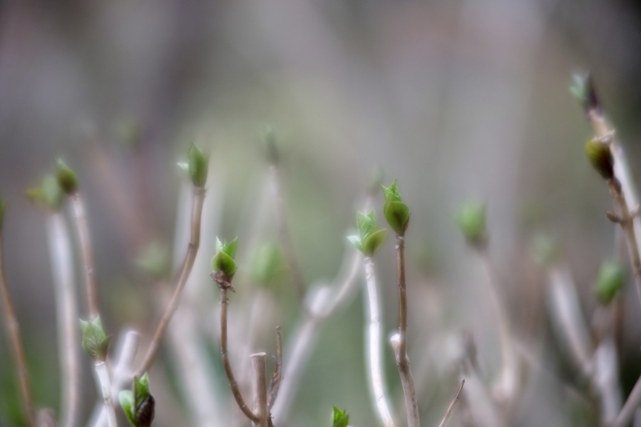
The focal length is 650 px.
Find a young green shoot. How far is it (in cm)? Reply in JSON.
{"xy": [193, 246], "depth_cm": 17.1}
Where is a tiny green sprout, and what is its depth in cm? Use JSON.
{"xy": [395, 209], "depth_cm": 14.5}
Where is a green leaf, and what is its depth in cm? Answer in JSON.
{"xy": [95, 339], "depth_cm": 15.3}
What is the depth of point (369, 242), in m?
0.154
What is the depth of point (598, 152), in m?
0.159
